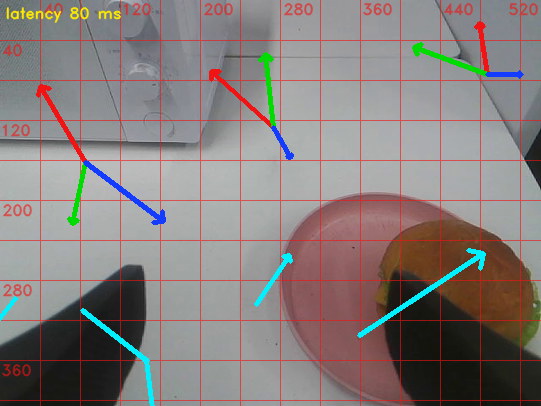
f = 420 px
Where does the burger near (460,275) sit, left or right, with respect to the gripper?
right
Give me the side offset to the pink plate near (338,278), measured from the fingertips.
right by 6.9 cm
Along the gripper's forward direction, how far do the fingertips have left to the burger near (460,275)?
14.8 cm
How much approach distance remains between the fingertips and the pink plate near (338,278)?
24.3 cm
